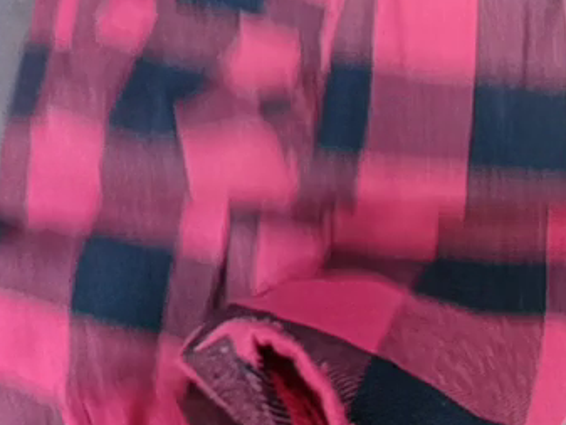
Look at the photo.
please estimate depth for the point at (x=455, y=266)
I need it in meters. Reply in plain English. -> Along the camera's viewing axis, the point at (x=455, y=266) is 0.169 m out.
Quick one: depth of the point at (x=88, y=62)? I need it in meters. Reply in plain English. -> The estimated depth of the point at (x=88, y=62) from the camera is 0.223 m.
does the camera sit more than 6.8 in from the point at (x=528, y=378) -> nope
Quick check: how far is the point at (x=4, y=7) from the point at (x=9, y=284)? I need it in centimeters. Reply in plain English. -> As the crow flies, the point at (x=4, y=7) to the point at (x=9, y=284) is 13.4 cm.
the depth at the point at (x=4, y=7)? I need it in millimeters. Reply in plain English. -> The distance between the lens and the point at (x=4, y=7) is 245 mm.
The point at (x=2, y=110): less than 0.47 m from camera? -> yep
